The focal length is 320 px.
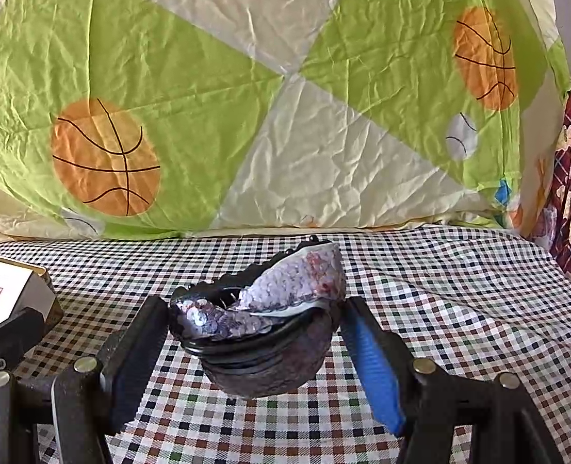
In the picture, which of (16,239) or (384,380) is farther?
(16,239)

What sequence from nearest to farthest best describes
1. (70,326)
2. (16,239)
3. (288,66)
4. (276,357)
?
(276,357)
(70,326)
(288,66)
(16,239)

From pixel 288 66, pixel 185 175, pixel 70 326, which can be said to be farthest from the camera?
pixel 185 175

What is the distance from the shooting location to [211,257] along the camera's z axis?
0.38m

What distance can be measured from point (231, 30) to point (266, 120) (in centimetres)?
11.8

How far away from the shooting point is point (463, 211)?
0.43 meters

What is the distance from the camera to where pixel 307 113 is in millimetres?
357

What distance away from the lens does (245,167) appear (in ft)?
1.22

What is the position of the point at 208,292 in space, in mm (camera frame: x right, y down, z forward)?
(-28, 22, 112)

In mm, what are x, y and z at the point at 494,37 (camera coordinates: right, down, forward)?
(324, -280, 329)

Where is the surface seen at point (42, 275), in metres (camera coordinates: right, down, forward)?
(-0.222, 0.044, 0.228)

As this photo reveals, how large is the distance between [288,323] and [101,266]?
337 millimetres

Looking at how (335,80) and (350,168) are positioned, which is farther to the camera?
(350,168)

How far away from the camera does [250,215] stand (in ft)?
1.32

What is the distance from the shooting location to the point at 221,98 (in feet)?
1.11

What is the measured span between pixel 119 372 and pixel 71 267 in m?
0.36

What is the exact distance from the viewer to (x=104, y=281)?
0.32 meters

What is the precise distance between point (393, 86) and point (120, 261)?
16.22 inches

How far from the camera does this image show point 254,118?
352 millimetres

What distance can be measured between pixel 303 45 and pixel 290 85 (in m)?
0.05

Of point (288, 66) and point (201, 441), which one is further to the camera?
point (288, 66)

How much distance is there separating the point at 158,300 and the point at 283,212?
30.8 cm

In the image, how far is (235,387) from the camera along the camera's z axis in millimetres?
104
